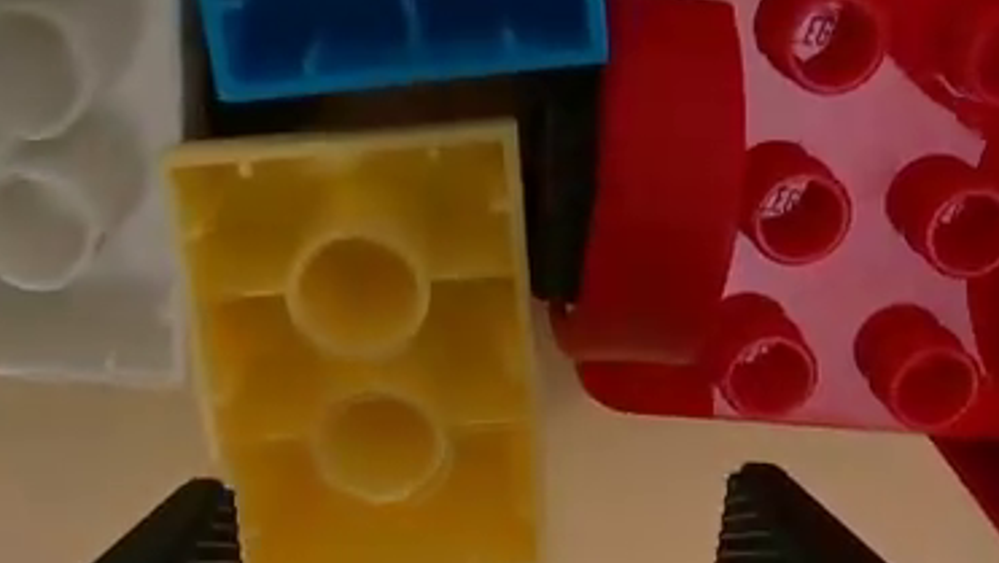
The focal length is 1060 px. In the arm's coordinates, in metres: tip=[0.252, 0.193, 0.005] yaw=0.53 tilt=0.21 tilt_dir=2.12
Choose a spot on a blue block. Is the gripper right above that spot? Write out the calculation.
Blue block: pixel (523, 20)
Where the gripper would land: (483, 487)
Error right in the picture ≈ 0.003 m
Error up in the picture ≈ 0.045 m
Picture right, in the arm's axes = (cos(yaw), sin(yaw)) = (cos(0.53), sin(0.53)) = (0.863, 0.506)
Picture up, in the arm's axes = (-sin(yaw), cos(yaw)) = (-0.506, 0.863)
Move = error right · picture right + error up · picture up = 0.003 · (0.863, 0.506) + 0.045 · (-0.506, 0.863) = (-0.020, 0.040) m
Target = tip + move = (0.252, 0.193) + (-0.020, 0.040) = (0.232, 0.233) m
Distance to move = √((-0.020)² + 0.040²) = 0.045 m
Lined up (within 0.02 m)? 0.045 ≥ 0.02, so no
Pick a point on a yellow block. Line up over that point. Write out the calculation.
Yellow block: pixel (381, 362)
Where the gripper would land: (483, 487)
Error right in the picture ≈ -0.009 m
Error up in the picture ≈ 0.014 m
Picture right, in the arm's axes = (cos(yaw), sin(yaw)) = (cos(0.53), sin(0.53)) = (0.863, 0.506)
Picture up, in the arm's axes = (-sin(yaw), cos(yaw)) = (-0.506, 0.863)
Move = error right · picture right + error up · picture up = -0.009 · (0.863, 0.506) + 0.014 · (-0.506, 0.863) = (-0.015, 0.008) m
Target = tip + move = (0.252, 0.193) + (-0.015, 0.008) = (0.237, 0.201) m
Distance to move = √((-0.015)² + 0.008²) = 0.017 m
Lined up before moving (within 0.02 m)? 0.017 < 0.02, so yes
